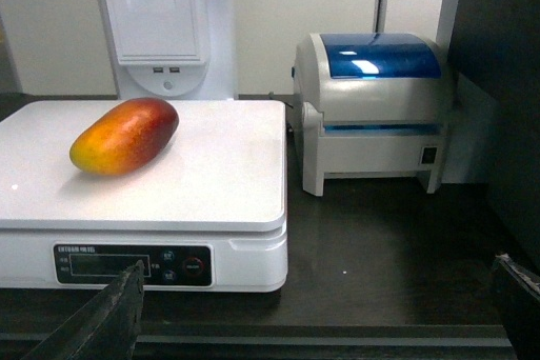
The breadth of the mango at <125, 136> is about 5.8 cm.
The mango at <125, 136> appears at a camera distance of 38.3 cm.
